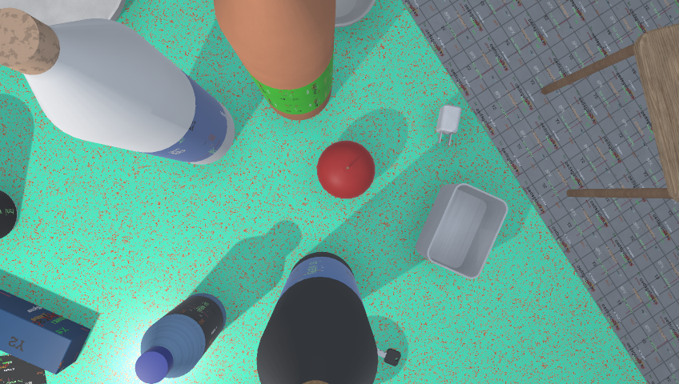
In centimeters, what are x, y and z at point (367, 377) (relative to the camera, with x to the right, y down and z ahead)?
(1.9, 12.6, 27.1)

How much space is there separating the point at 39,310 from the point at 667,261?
183.6 centimetres

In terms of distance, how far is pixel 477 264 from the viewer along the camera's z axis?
479 millimetres

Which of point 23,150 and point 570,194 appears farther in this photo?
point 570,194

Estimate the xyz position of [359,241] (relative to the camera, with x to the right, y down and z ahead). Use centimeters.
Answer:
(2.6, 6.5, 52.2)

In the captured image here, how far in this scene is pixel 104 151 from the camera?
0.51 meters

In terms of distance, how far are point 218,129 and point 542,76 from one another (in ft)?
4.46

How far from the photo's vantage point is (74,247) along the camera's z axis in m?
0.51

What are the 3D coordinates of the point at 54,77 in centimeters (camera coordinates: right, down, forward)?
(-16.4, -6.6, 22.8)

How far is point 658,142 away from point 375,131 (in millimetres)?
882

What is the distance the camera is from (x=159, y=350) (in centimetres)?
37.2

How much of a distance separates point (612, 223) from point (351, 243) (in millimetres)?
1340

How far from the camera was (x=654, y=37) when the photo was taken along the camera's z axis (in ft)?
3.19

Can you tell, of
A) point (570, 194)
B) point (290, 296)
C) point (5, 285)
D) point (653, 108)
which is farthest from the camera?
point (570, 194)

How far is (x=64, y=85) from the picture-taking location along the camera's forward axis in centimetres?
23.5

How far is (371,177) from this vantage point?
1.553 feet

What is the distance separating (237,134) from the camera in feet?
1.70

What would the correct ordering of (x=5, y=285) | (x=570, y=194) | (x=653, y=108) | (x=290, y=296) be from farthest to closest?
(x=570, y=194)
(x=653, y=108)
(x=5, y=285)
(x=290, y=296)

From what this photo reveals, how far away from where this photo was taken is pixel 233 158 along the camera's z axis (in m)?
0.52

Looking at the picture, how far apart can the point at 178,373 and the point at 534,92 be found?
144.9 centimetres

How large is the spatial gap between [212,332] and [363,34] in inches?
16.26

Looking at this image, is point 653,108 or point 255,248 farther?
point 653,108

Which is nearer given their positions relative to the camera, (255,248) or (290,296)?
(290,296)
